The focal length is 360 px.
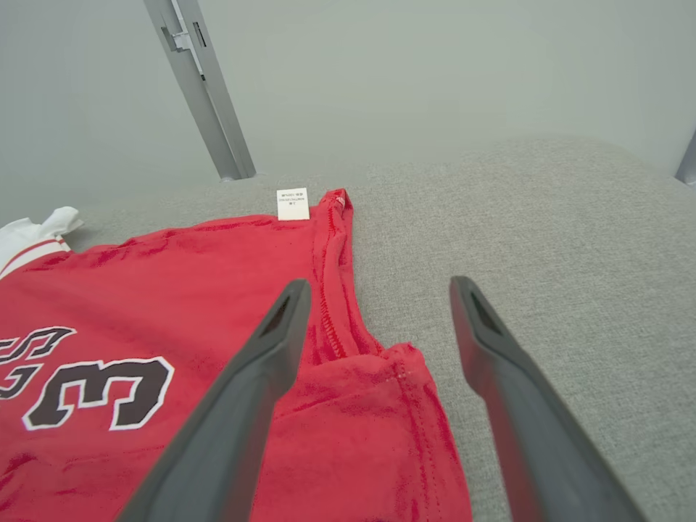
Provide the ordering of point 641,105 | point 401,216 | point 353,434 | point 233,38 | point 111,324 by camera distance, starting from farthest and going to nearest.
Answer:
point 641,105 → point 233,38 → point 401,216 → point 111,324 → point 353,434

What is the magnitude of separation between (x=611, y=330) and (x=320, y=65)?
0.587 m

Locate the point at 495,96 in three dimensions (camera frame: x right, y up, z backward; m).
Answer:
(0.275, 0.304, -0.647)

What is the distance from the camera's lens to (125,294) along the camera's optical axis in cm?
26.6

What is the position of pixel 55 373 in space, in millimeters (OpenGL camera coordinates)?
(-180, -69, -225)

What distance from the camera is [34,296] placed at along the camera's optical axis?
284 millimetres

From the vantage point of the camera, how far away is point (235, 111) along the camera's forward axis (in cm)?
65.3

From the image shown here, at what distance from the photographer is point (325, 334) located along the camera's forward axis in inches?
8.03

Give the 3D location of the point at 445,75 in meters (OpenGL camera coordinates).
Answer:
(0.173, 0.328, -0.622)

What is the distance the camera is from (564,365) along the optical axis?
0.184m

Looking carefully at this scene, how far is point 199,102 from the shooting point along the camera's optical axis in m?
0.645

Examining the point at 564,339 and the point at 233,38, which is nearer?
the point at 564,339

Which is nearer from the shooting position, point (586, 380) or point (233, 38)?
point (586, 380)

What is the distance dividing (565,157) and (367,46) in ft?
1.279

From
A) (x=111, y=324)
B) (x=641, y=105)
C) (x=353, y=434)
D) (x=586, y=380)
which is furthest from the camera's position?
(x=641, y=105)

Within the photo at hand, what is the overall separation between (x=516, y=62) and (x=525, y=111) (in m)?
0.094

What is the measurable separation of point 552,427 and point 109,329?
267mm

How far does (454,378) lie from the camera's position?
7.43 inches

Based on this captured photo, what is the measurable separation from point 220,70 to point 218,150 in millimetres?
147

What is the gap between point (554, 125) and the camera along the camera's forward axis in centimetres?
68.4

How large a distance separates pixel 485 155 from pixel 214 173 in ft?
1.792

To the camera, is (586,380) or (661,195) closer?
(586,380)

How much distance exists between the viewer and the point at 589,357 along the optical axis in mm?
185
